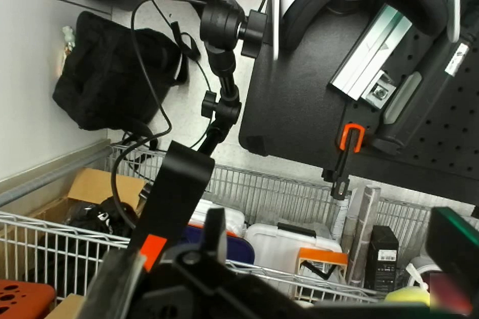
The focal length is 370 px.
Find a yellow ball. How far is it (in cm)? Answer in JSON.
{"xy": [406, 294], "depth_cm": 61.7}
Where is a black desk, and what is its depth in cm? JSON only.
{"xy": [287, 117], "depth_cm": 54.7}
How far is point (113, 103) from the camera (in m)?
1.018
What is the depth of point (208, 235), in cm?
13.2
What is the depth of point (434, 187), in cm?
55.7
